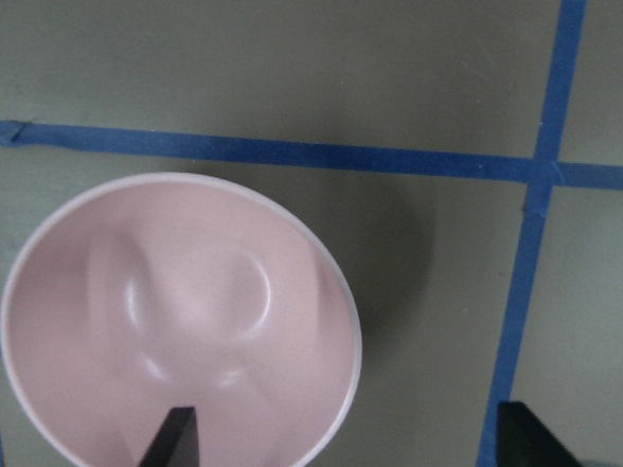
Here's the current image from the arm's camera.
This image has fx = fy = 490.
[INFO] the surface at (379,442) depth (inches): 9
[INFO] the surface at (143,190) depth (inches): 7
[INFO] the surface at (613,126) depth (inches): 8
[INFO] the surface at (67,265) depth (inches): 7
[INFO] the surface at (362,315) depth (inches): 9
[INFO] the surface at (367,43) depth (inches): 8
